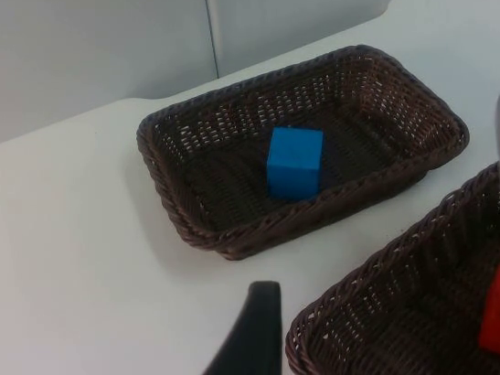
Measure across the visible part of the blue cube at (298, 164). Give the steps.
Physical size ≈ 5.0 cm
Edge pixels: (267, 162), (320, 166)
Size in the image = √((320 - 267)² + (166 - 162)²) = 53 px
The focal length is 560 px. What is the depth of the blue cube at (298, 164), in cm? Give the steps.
Distance = focal length × physical size / size in the image = 560 × 5.0 / 53 = 52.8 cm
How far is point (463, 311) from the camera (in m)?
0.467
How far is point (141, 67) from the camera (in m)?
0.693
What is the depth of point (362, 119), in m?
0.633
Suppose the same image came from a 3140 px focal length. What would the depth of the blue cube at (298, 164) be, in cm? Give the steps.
Distance = focal length × physical size / size in the image = 3140 × 5.0 / 53 = 296.2 cm
